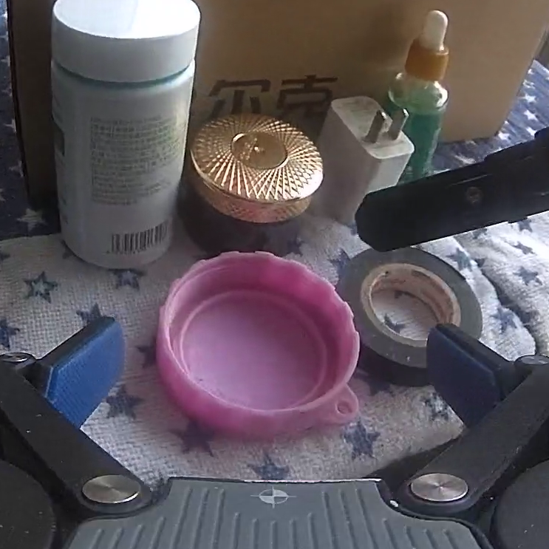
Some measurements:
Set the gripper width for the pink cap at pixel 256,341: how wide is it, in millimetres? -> Looks like 69mm.
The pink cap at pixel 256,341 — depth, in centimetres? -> 19.9cm or so.
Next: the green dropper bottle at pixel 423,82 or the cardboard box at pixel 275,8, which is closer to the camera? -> The closer one is the cardboard box.
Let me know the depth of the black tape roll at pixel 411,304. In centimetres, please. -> Maybe 23.6cm.
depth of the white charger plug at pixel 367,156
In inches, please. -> The white charger plug at pixel 367,156 sits about 9.5in away.
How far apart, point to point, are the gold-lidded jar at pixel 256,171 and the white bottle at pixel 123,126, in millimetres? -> About 63mm apart.
